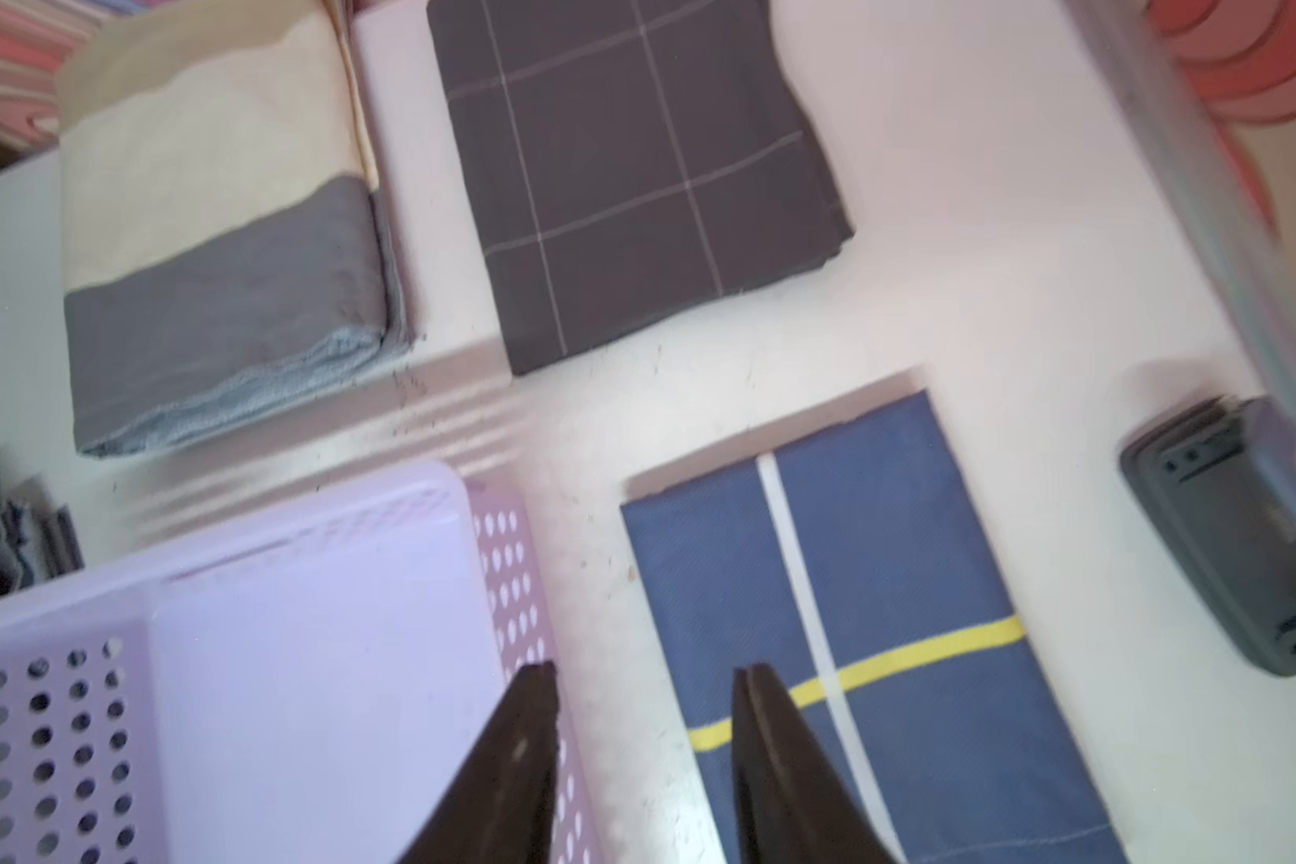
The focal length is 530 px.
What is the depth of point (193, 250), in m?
0.335
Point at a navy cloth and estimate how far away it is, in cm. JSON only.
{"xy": [978, 767], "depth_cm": 23.4}
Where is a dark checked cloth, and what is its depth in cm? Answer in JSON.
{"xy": [652, 188], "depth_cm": 30.2}
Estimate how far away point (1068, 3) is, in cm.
30.5
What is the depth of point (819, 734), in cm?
24.8
